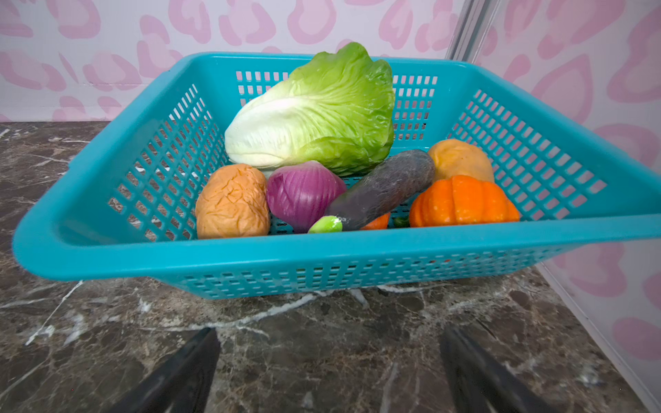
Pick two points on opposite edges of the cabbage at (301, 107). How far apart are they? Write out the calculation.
Real span ~ 15.2 cm
Opposite edges: (244, 106), (392, 110)
Span in pixels = sqrt((392 - 244)**2 + (110 - 106)**2) = 148 px
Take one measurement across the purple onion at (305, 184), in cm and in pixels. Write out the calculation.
Real span ~ 5.5 cm
Opposite edges: (276, 216), (323, 166)
Span in pixels = sqrt((323 - 276)**2 + (216 - 166)**2) = 69 px
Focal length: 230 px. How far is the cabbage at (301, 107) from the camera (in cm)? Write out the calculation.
Depth = focal length * real span / span in pixels = 230 * 15.2 / 148 = 23.6 cm
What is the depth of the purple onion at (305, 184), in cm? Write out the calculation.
Depth = focal length * real span / span in pixels = 230 * 5.5 / 69 = 18.3 cm
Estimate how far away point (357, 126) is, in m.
0.216
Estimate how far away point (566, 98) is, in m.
0.260
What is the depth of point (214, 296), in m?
0.169
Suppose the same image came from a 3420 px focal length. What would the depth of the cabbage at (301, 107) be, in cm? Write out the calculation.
Depth = focal length * real span / span in pixels = 3420 * 15.2 / 148 = 351.2 cm
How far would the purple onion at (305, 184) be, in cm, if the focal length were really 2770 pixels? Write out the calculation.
Depth = focal length * real span / span in pixels = 2770 * 5.5 / 69 = 220.8 cm
